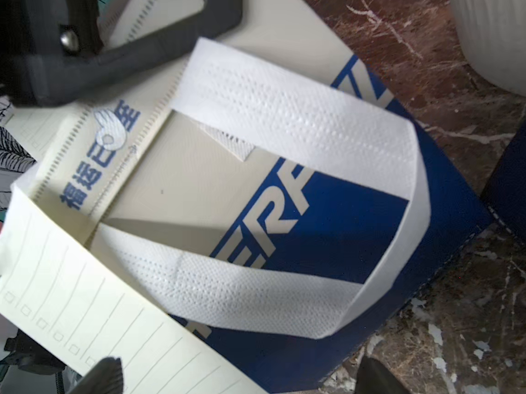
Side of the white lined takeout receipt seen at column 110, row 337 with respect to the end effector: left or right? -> left
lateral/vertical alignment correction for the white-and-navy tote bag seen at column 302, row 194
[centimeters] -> 3.0 right, then 2.0 up
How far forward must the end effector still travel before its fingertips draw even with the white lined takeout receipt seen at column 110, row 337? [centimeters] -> 3.5
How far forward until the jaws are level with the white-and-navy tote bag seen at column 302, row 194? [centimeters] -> 7.0
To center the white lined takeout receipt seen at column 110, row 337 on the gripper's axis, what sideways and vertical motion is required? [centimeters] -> 5.9 left, then 3.2 down
